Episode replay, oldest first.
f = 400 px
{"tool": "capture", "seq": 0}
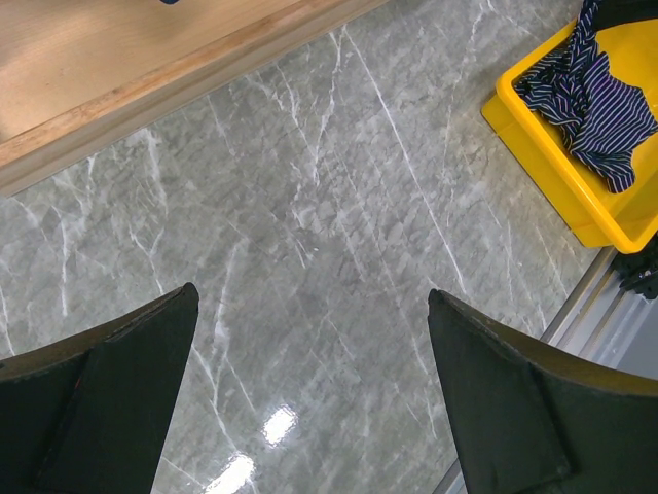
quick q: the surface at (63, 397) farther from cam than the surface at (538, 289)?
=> No
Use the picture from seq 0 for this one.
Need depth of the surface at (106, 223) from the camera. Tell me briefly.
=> Somewhere near 36 centimetres.
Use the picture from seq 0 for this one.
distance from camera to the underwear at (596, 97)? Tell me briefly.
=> Around 49 centimetres.
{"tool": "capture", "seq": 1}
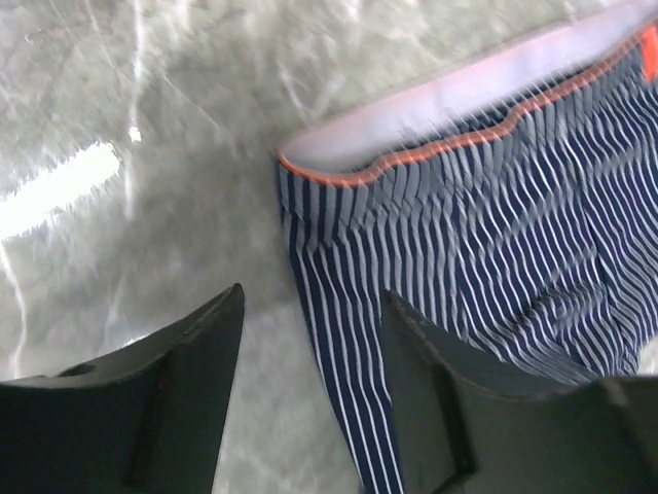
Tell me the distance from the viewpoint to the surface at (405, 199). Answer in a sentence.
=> I'd estimate 20 centimetres.
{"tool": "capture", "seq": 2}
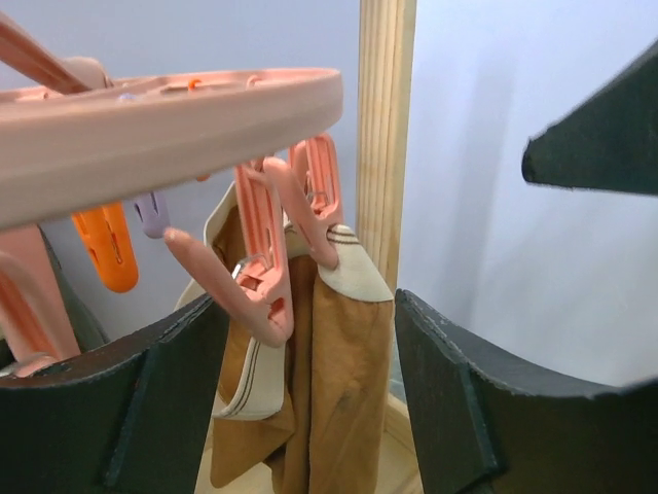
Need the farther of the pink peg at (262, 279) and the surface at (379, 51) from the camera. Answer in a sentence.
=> The surface at (379, 51) sits farther back.
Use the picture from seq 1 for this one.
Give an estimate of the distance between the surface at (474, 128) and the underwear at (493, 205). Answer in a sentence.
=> That's roughly 5 centimetres.
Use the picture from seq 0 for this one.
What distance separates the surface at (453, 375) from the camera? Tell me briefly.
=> Roughly 12 centimetres.
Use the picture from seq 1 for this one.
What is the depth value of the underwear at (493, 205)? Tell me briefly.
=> Depth: 22 centimetres.
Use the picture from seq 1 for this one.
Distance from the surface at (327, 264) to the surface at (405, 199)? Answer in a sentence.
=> They're about 5 centimetres apart.
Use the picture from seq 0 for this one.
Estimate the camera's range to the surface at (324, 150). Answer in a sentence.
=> The surface at (324, 150) sits about 43 centimetres away.
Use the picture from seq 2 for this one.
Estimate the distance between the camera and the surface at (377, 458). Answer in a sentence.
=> Its depth is about 23 centimetres.
